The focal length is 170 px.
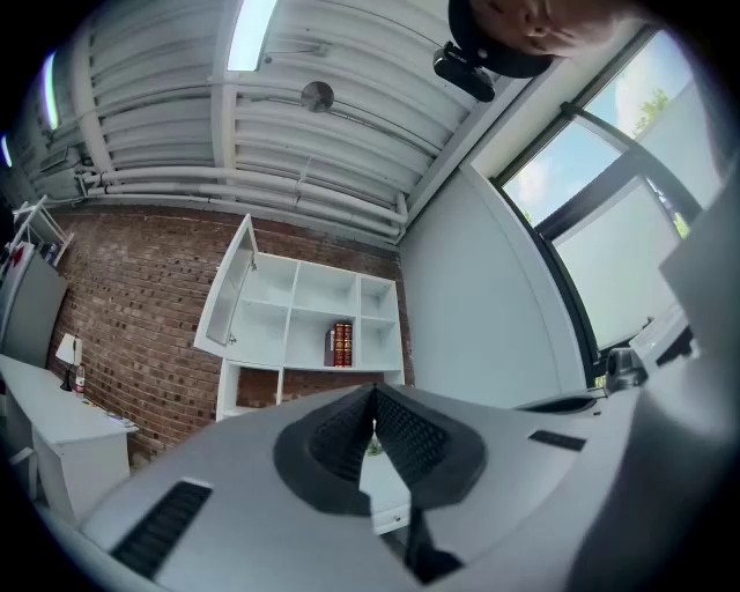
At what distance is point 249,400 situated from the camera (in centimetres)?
84.8

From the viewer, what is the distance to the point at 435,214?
148.6 cm

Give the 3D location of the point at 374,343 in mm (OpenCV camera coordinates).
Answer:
(18, 357, 1293)

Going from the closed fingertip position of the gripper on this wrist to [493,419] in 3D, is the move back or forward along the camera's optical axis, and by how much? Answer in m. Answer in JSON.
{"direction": "back", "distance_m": 0.056}

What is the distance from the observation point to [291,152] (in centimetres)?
121.3

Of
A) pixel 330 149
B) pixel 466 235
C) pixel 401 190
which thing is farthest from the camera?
pixel 401 190

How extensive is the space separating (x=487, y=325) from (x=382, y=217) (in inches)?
54.00

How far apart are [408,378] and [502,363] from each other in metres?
0.790

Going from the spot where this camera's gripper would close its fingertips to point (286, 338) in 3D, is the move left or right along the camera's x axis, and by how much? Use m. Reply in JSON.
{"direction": "left", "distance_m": 0.447}

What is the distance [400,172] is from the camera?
1.495m

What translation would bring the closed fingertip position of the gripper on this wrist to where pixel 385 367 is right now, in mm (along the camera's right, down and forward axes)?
(76, 370, 895)

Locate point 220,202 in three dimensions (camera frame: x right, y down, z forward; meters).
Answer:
(-1.357, -0.846, 1.161)

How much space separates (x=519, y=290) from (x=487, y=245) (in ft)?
1.209

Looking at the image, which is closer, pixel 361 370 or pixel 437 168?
pixel 361 370

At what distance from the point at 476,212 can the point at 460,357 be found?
1.020 m

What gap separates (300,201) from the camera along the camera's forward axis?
130.8cm

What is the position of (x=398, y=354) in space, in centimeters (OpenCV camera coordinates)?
(17.0, 36.8, 107.7)

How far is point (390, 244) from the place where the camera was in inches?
77.17

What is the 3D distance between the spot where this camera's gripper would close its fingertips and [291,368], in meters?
0.885

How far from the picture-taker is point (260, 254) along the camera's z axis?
972 millimetres

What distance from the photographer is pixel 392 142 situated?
4.042ft

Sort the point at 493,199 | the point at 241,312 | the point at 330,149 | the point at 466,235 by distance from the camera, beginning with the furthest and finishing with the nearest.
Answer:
the point at 330,149, the point at 466,235, the point at 493,199, the point at 241,312

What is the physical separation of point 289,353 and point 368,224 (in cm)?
125.0

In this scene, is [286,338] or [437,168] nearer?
[286,338]

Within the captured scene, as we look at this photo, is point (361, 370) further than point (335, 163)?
No

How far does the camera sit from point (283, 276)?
116.7 cm

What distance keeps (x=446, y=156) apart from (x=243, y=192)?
1.744 m
